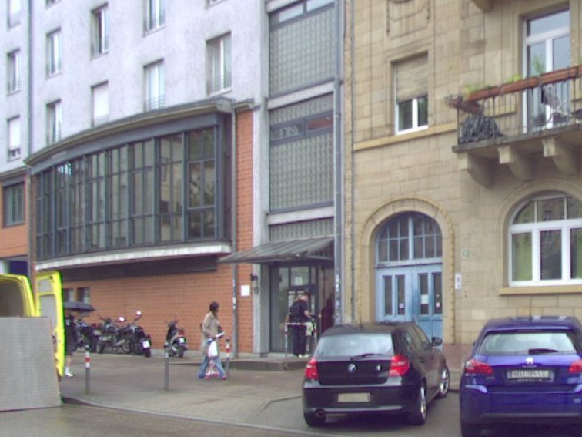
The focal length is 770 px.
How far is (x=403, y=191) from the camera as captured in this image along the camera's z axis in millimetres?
18377

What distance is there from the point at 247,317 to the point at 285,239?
2506mm

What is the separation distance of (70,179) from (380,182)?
14.3 m

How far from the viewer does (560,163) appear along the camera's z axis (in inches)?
561

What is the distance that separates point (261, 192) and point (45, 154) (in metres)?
11.2

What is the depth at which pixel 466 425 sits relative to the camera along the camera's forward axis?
8.79 m

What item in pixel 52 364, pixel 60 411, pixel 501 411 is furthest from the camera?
pixel 52 364

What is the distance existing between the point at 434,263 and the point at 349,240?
265 cm

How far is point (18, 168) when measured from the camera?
35.0m

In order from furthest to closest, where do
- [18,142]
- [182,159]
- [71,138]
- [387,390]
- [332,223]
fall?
[18,142] → [71,138] → [182,159] → [332,223] → [387,390]

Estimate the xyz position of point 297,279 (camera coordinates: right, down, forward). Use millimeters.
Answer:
(233, 1650, 21574)

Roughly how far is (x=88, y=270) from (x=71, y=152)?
424 centimetres

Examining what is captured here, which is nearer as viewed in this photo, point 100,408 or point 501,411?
point 501,411

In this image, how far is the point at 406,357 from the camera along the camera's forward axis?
32.6 ft

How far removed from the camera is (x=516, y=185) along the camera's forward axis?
15520 millimetres

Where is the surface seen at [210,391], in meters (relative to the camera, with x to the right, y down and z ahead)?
(-1.56, 3.36, 15.56)

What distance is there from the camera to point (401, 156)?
18.5 metres

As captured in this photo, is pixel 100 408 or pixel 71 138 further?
pixel 71 138

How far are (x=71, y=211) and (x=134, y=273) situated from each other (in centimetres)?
357

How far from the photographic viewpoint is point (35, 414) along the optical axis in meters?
14.3

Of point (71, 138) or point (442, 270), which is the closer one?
point (442, 270)

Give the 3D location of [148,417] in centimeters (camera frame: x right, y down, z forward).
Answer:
(-227, 315, 1277)

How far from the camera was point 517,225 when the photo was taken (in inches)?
616
